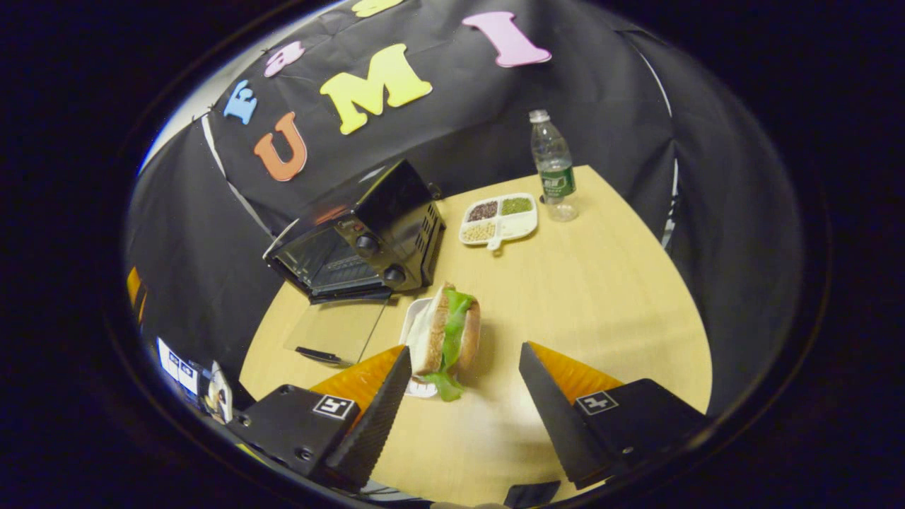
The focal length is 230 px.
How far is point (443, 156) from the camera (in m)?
0.65
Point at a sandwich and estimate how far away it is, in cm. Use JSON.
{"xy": [444, 333], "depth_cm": 18.6}
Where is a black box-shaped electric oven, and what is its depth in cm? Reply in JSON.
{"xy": [372, 241], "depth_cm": 29.8}
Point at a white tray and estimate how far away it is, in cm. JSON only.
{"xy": [513, 225], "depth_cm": 42.1}
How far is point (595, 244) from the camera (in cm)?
31.2
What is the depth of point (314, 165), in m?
0.71
